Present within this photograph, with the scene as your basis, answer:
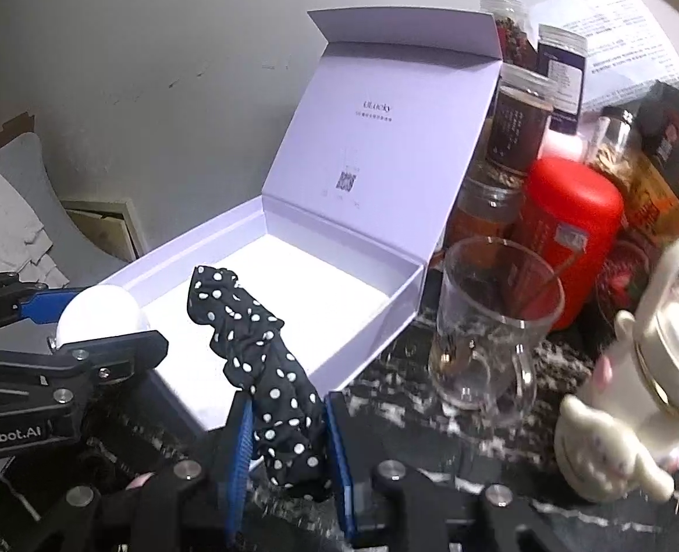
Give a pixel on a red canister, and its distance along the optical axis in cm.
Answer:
[569,231], 26.0 cm

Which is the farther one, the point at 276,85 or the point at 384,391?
the point at 276,85

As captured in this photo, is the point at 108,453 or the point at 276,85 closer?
the point at 108,453

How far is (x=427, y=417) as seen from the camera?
0.859ft

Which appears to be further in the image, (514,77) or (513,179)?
(513,179)

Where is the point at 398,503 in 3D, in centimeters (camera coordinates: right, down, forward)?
(1.4, 4.7, 6.4)

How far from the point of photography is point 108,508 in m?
0.052

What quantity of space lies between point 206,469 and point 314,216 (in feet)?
1.059

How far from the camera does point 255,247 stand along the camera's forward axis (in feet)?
1.407

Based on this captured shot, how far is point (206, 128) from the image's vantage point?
606 millimetres

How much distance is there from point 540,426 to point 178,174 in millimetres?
764

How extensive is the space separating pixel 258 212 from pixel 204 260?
0.090m

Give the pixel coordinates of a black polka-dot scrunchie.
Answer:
(273, 371)

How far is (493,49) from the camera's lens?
274 mm

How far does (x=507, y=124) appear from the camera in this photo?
0.295 metres

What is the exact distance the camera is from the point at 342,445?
0.276 feet

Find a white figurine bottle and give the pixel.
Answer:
(668, 371)

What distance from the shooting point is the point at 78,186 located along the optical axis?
33.11 inches

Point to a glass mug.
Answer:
[488, 330]

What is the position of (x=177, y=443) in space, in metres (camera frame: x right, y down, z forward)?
(-0.124, 0.130, 0.236)

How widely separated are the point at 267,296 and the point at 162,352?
214 mm
